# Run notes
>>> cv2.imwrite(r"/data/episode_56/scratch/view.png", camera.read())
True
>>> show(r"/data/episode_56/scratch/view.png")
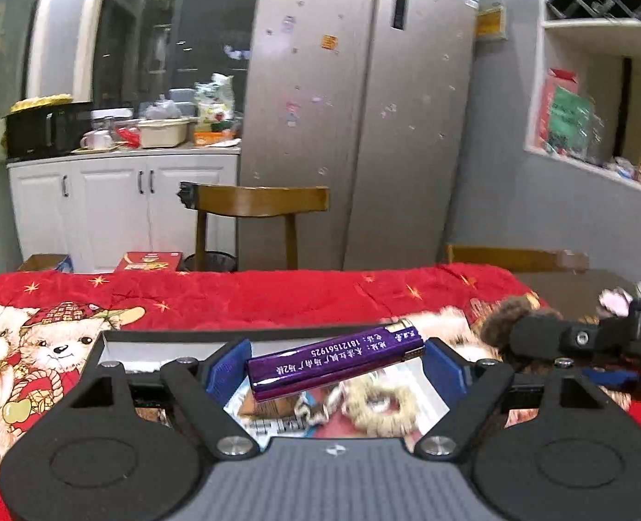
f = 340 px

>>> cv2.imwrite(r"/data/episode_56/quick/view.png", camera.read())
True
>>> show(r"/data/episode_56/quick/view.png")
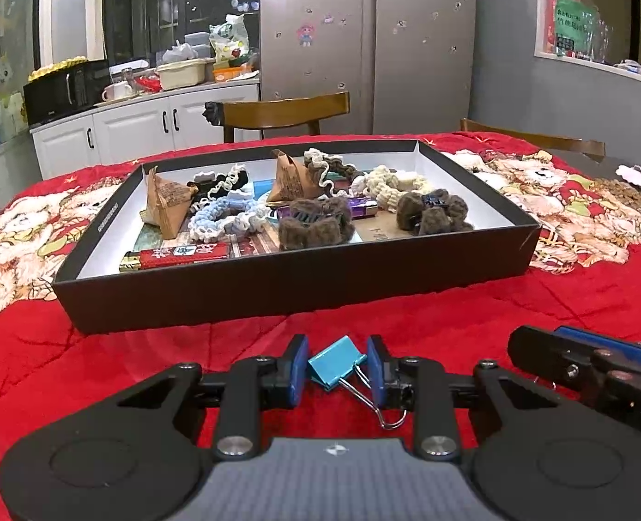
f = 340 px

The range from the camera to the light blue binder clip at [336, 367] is 14.6 centimetres.
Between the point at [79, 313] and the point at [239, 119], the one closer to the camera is the point at [79, 313].
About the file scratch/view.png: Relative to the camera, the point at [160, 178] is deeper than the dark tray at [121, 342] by 121.9 centimetres.
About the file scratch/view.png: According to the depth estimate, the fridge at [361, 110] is 124.3 centimetres from the camera.
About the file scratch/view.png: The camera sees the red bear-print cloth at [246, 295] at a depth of 45.2 centimetres.
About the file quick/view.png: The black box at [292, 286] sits 18.9 centimetres from the camera.
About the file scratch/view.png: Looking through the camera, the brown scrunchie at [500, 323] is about 14.9 centimetres away.
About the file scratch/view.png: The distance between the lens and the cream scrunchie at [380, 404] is 29.3 centimetres.
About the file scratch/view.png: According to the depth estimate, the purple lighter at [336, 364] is 13.6 centimetres from the camera.
